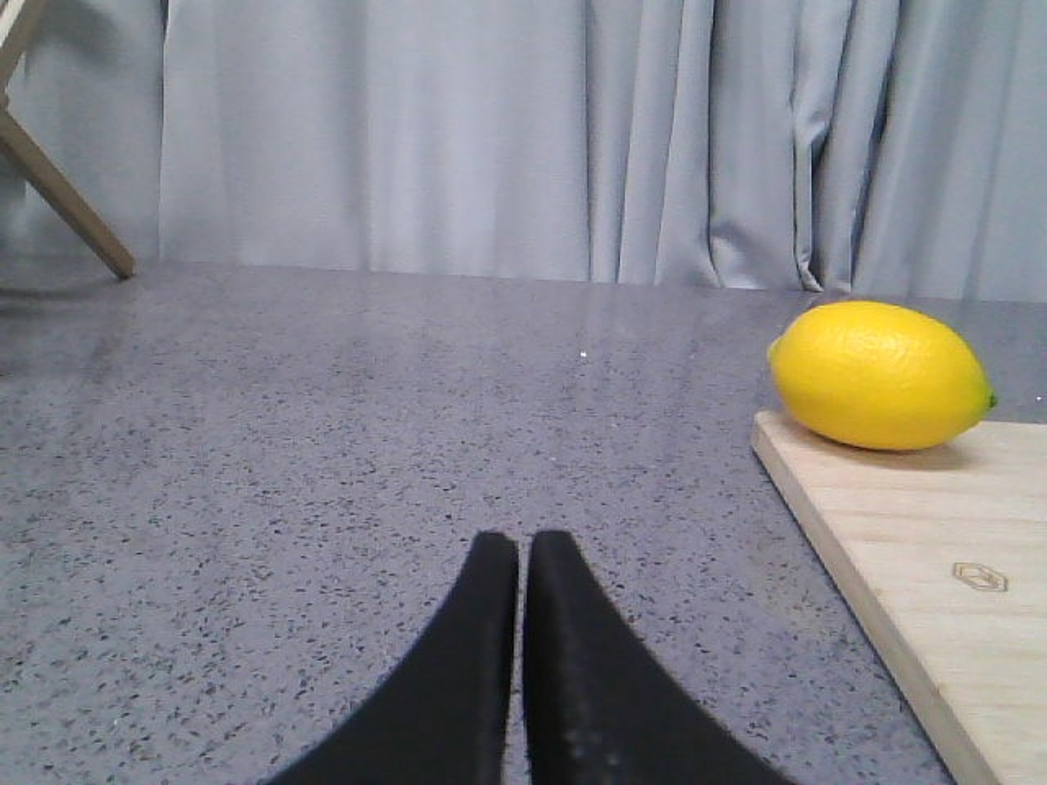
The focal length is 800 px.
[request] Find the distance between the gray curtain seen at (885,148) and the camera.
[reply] 676 mm
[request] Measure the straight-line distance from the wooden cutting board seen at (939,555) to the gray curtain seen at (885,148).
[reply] 488 mm
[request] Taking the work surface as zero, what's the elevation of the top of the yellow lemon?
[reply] 79 mm
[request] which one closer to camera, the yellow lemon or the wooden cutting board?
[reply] The wooden cutting board
